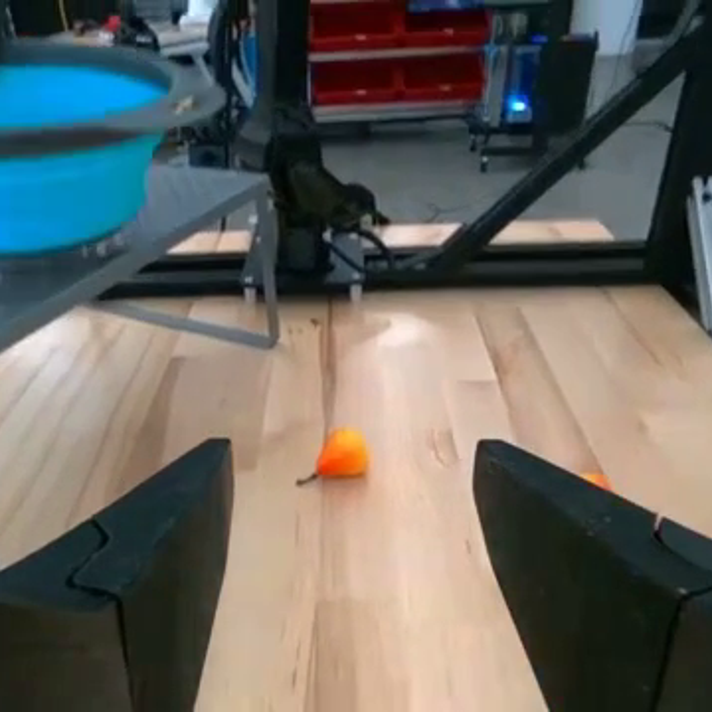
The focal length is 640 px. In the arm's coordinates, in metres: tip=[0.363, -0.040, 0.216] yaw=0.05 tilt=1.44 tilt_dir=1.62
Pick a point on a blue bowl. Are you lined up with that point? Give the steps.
Blue bowl: at (2, 161)
Spot straight below the gripper: below the picture
Offset right in the picture ≈ -0.144 m
Offset up in the picture ≈ 0.209 m
Picture right, in the arm's axes = (cos(yaw), sin(yaw)) = (cos(0.05), sin(0.05)) = (0.999, 0.050)
Picture up, in the arm's axes = (-sin(yaw), cos(yaw)) = (-0.050, 0.999)
Move = offset right × picture right + offset up × picture up = -0.144 × (0.999, 0.050) + 0.209 × (-0.050, 0.999) = (-0.154, 0.202) m
Goal = tip + move = (0.363, -0.040) + (-0.154, 0.202) = (0.209, 0.162) m
Distance to move = √((-0.154)² + 0.202²) = 0.254 m
Lined up (within 0.02 m)? 0.254 ≥ 0.02, so no
